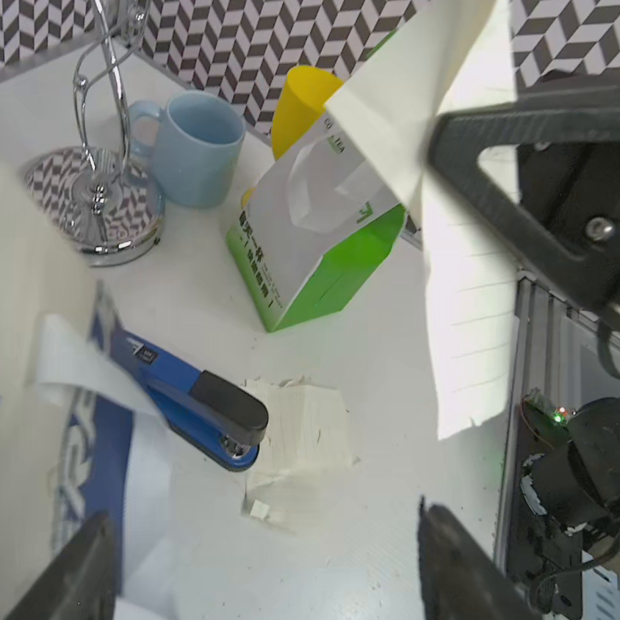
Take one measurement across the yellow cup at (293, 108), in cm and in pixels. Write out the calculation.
Actual size ≈ 8.7 cm
Edge pixels: (271, 140), (320, 70)
Size in the image = √((320 − 271)² + (140 − 70)²) = 85 px
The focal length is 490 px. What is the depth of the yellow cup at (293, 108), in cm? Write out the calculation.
Depth = focal length × actual size / size in the image = 490 × 8.7 / 85 = 50.2 cm
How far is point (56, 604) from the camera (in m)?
0.07
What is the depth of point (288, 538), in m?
0.40
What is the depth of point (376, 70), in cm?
14.7
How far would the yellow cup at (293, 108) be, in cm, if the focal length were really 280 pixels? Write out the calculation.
Depth = focal length × actual size / size in the image = 280 × 8.7 / 85 = 28.7 cm
